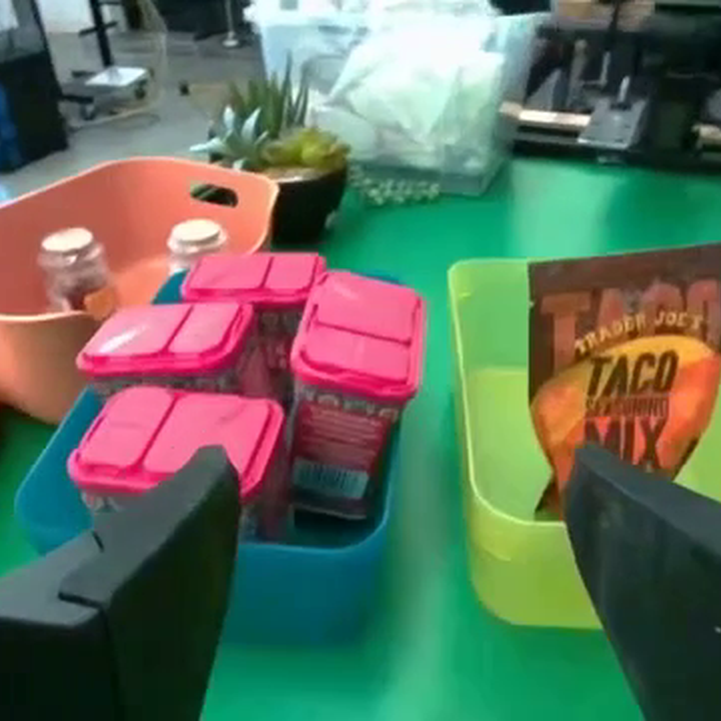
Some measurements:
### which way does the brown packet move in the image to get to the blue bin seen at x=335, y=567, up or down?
down

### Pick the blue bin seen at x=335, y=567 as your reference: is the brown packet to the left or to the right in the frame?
right

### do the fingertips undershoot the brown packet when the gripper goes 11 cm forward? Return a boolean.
True

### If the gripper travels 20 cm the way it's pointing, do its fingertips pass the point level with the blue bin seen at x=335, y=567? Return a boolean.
True

